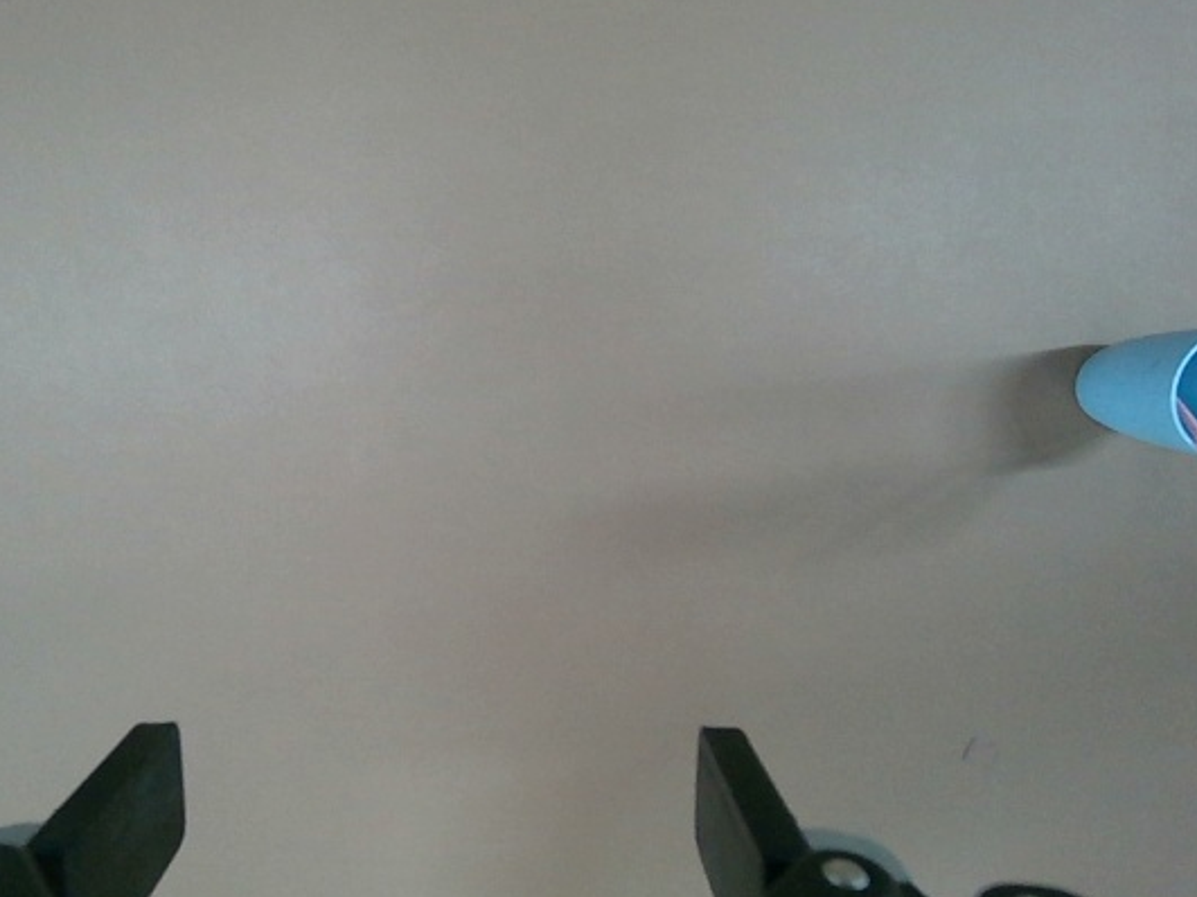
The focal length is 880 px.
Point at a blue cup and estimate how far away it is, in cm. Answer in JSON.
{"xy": [1135, 382], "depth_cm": 53.4}
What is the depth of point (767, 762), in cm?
63.5
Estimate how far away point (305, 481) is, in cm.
61.0
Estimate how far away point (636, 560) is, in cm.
61.6
